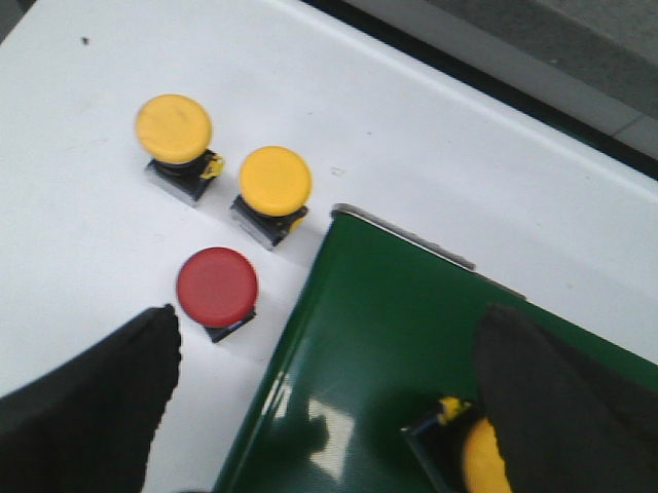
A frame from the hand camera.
<question>How do I get the yellow button near (172, 125) to the location of the round red button near (218, 282)? Answer in camera directions: left/right, up/down, forward/back. [cm] Use signs: + is right and up and forward. Answer in JSON.</question>
<answer>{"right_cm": 2.8, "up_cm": -7.8, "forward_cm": -1.9}</answer>
<question>Would the yellow button near (172, 125) turn out too wide for fingers spreading to 2.2cm? Answer in JSON.</question>
<answer>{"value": true}</answer>
<question>if the fingers only open to 6.2cm, is the round red button near (218, 282) narrow enough for them? Answer in JSON.</question>
<answer>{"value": true}</answer>
